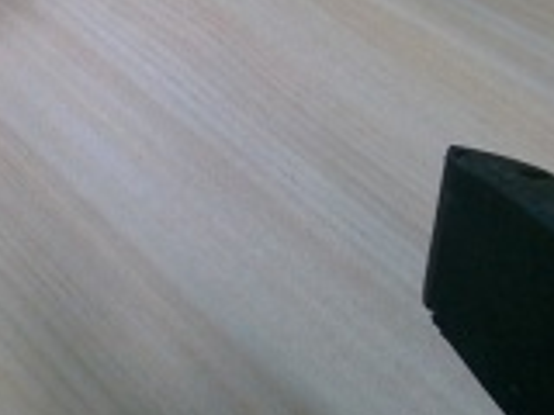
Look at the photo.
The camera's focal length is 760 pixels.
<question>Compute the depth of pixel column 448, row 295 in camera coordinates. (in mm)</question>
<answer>103</answer>
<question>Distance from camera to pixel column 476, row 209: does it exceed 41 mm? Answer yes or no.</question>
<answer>Yes.</answer>
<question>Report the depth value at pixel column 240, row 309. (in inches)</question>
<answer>5.8</answer>
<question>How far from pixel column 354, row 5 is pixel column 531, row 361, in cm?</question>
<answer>11.4</answer>
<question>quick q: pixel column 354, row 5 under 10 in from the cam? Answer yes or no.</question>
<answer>Yes.</answer>
